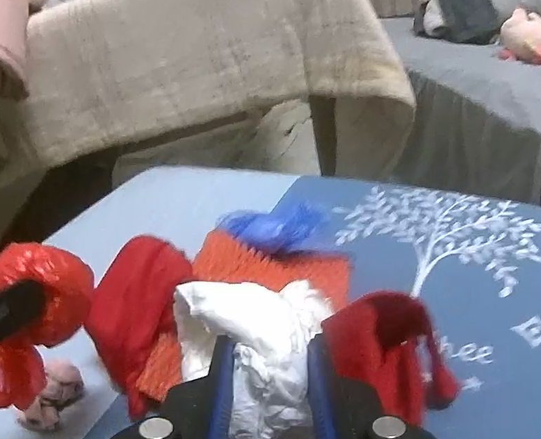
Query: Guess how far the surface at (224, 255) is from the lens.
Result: Its depth is about 30.4 cm.
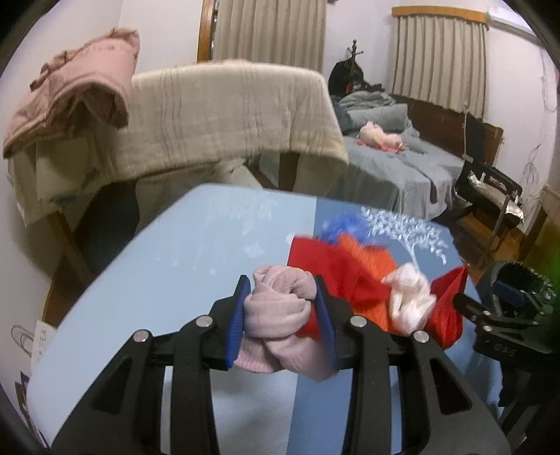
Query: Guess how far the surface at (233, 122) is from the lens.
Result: Its depth is about 51.0 cm.
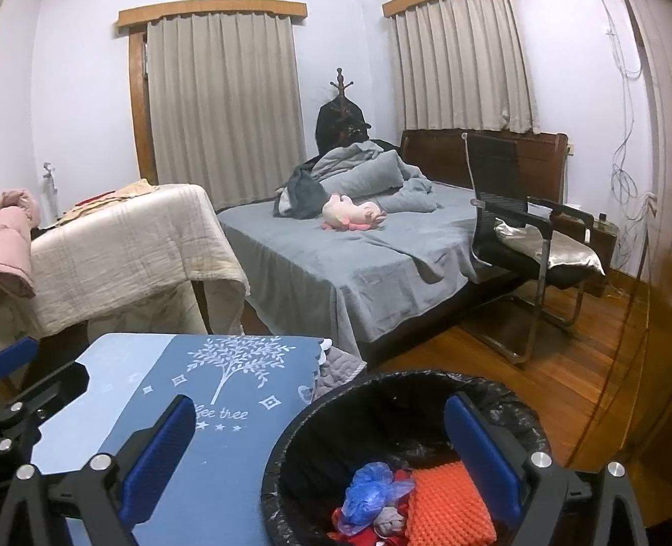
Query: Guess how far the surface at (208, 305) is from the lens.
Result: Its depth is about 91.5 cm.
